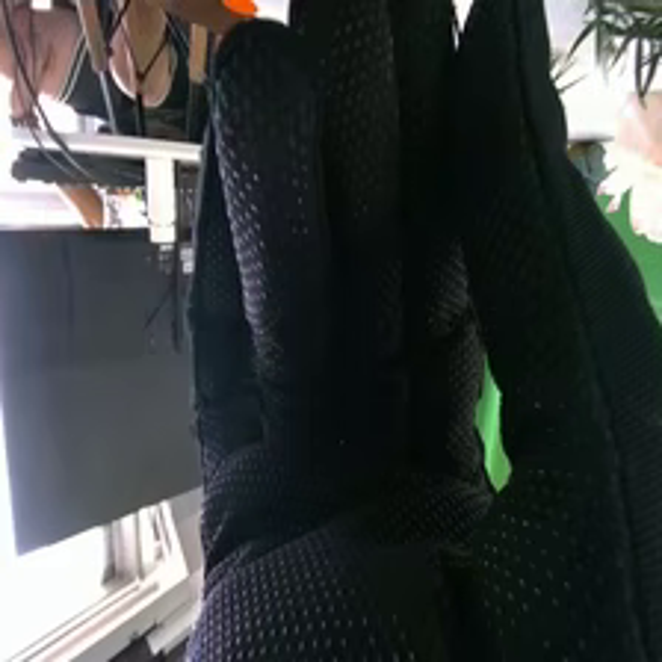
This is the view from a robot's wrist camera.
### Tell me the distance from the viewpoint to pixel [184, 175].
27.2 inches

